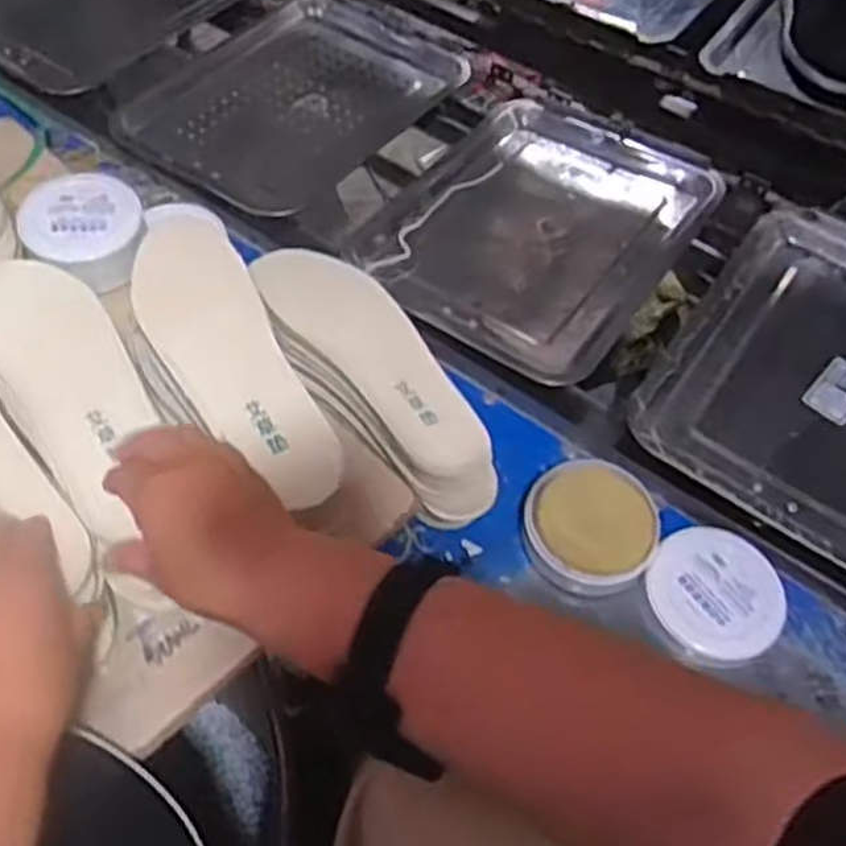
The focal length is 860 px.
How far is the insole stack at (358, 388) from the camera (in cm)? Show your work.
Edge pixels: (280, 249), (475, 521)
Real span: about 27.2 cm
Span in pixels = sqrt((475 - 280)^2 + (521 - 249)^2) = 335 px
Distance from the camera = focal length * real span / span in pixels = 860 * 27.2 / 335 = 69.8 cm
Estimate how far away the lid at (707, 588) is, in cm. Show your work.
Edge pixels: (645, 596), (785, 596)
Real span: about 10.9 cm
Span in pixels = 785 - 645 = 140 px
Distance from the camera = focal length * real span / span in pixels = 860 * 10.9 / 140 = 67.0 cm
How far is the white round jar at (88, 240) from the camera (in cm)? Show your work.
Edge pixels: (16, 231), (145, 231)
Real span: about 11.3 cm
Span in pixels = 145 - 16 = 129 px
Distance from the camera = focal length * real span / span in pixels = 860 * 11.3 / 129 = 75.3 cm
